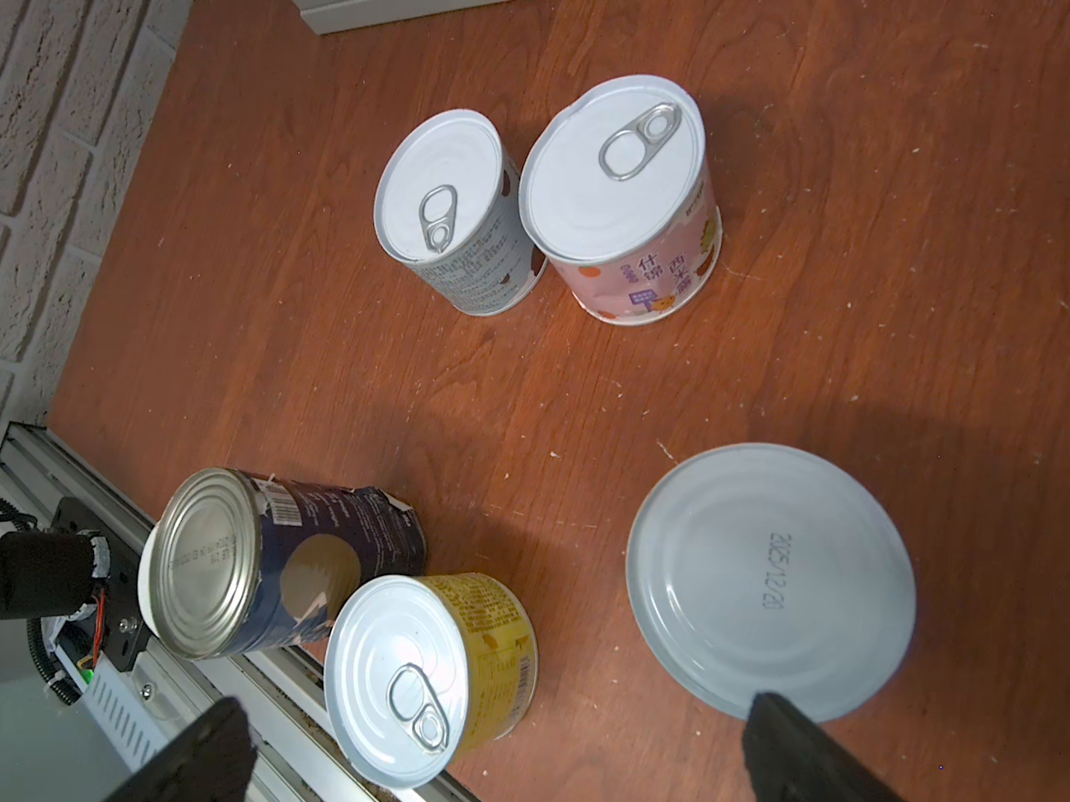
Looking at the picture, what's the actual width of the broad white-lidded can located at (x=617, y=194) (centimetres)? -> Around 7.4 cm, I'd say.
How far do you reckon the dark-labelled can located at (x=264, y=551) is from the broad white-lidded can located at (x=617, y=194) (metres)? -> About 0.189 m.
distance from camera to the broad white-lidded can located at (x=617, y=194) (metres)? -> 0.197 m.
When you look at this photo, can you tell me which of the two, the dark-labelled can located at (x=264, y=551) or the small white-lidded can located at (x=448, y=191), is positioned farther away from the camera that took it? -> That's the small white-lidded can.
